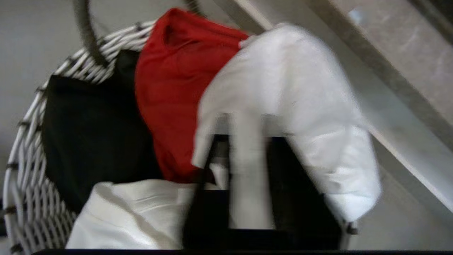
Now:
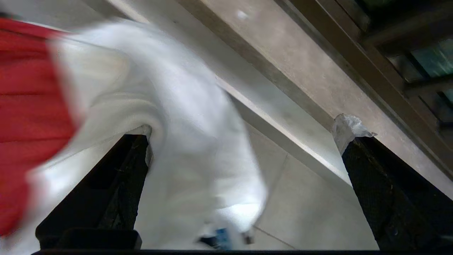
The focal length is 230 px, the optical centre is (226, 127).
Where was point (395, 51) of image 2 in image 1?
out of view
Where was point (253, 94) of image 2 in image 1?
[362, 101]
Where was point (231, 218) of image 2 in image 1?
[346, 204]
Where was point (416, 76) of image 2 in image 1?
out of view
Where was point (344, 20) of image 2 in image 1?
out of view
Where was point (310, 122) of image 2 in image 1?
[428, 140]
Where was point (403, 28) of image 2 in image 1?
out of view
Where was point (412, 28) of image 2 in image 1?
out of view
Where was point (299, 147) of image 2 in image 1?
[404, 168]
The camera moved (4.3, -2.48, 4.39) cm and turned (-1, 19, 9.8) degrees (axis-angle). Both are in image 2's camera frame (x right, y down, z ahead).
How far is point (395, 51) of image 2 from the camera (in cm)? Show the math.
Match in image 1: out of view, so can't triangulate
Depth ≈ 37.1 cm
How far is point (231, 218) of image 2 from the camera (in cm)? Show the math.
Match in image 1: (346, 204)
Lens distortion: small
Corrected for the turn = (346, 204) rotated by (1, -19, -9.8) degrees = (270, 178)
Parallax in y = 178 - 218 = -40 px
Pixels from centre = 178 - 127 = 51 px
Depth = (focal length · move down - pixels from centre · move ahead) / parallax = (230 · (-2.48) - 51 · 4.39) / (-40) = (-570.4 - 223.89) / (-40) = -794.29 / (-40) = 19.9 cm
